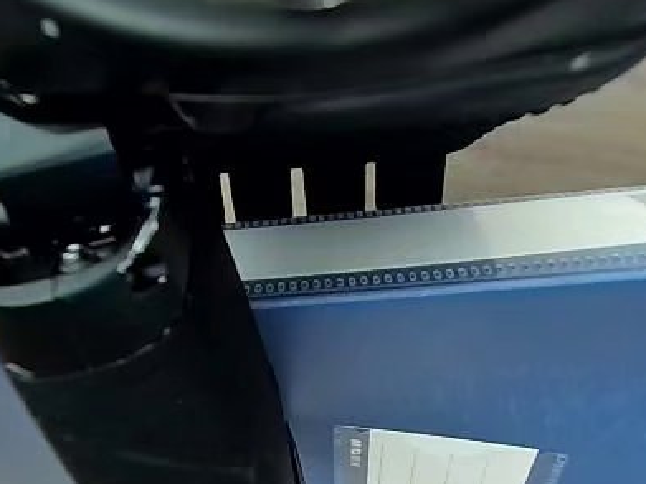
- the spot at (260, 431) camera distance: 0.074 m
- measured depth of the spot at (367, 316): 0.083 m
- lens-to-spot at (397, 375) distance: 0.095 m
